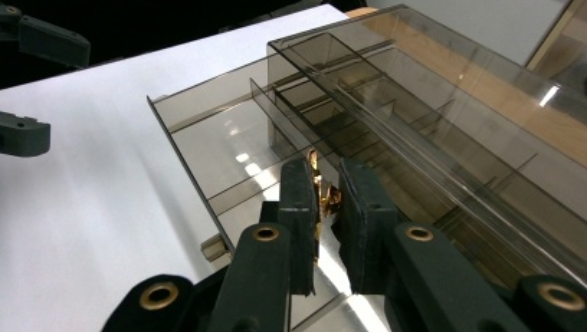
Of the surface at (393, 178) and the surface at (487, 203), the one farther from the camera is the surface at (393, 178).
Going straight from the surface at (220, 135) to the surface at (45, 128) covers 14.6 cm.
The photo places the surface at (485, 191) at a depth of 13.8 cm.
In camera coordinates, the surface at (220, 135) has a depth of 29.8 cm.
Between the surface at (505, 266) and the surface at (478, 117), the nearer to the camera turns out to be the surface at (505, 266).
